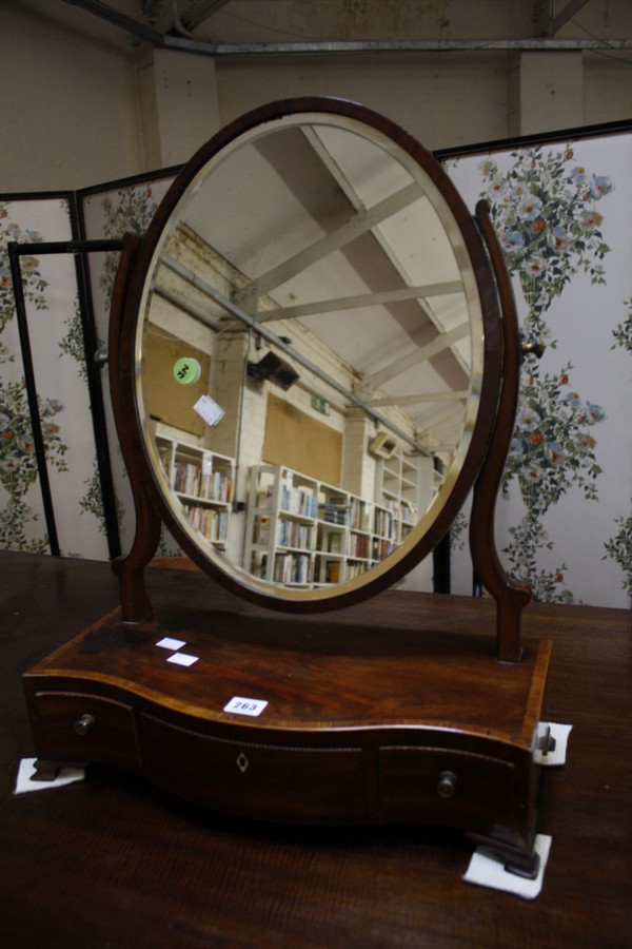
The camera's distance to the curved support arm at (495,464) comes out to 0.653 m.
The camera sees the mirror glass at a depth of 0.707 m.
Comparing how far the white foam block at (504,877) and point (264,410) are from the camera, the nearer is the white foam block at (504,877).
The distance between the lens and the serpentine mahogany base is 0.596 m.
